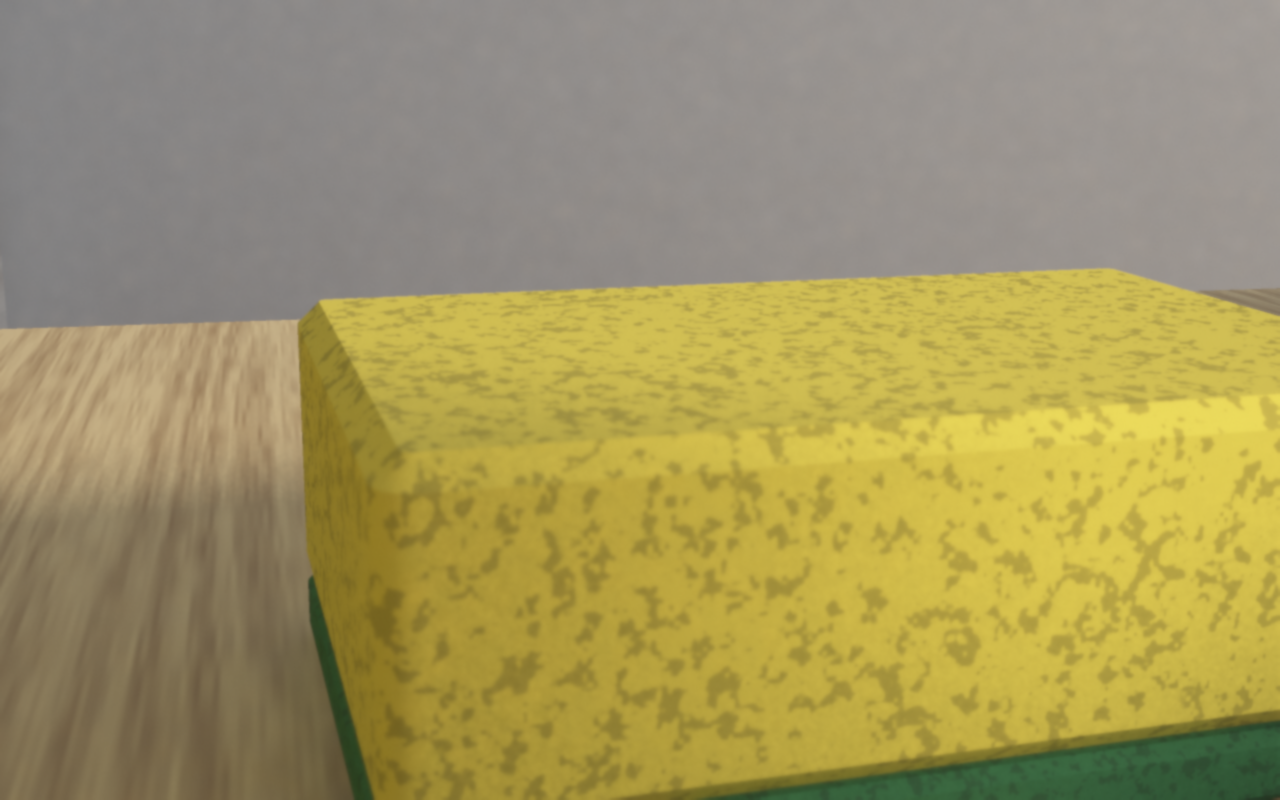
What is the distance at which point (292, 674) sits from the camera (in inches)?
5.56

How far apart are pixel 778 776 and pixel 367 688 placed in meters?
0.03

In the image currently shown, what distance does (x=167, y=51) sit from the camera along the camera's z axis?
10.487 feet

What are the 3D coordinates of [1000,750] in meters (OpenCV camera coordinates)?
(0.026, 0.025, 0.112)

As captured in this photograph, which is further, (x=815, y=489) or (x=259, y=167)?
(x=259, y=167)

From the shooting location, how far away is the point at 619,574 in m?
0.10

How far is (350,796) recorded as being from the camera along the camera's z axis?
0.393 feet

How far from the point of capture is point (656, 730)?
103 millimetres

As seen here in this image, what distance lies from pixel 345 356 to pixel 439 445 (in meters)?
0.03

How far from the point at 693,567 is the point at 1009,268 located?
2.77 metres

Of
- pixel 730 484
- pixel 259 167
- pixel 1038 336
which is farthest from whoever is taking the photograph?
pixel 259 167

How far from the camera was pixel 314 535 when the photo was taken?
0.14 meters

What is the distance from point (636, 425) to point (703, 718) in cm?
2.0

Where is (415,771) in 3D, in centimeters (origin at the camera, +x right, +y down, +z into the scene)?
(-1.4, 2.3, 9.9)

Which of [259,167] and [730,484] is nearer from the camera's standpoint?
[730,484]

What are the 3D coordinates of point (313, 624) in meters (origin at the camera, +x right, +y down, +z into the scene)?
(-0.030, 0.021, 0.146)

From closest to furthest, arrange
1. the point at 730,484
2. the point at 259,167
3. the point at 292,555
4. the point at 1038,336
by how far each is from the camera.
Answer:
the point at 730,484 < the point at 1038,336 < the point at 292,555 < the point at 259,167

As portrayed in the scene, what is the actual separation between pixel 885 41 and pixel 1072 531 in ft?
9.05

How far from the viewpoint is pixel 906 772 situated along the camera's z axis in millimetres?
112

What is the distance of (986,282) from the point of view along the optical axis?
158 mm

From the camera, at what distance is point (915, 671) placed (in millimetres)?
108
